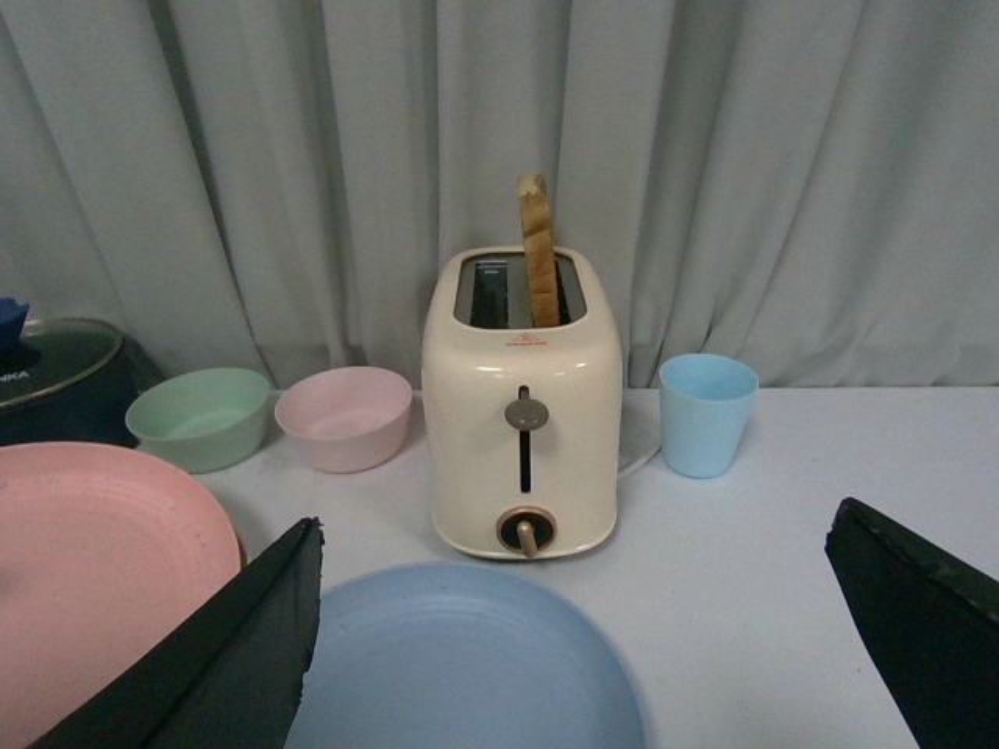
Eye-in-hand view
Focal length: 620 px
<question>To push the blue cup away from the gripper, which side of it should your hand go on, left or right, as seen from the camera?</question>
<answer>left</answer>
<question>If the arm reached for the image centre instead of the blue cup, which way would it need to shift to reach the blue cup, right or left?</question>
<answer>right</answer>
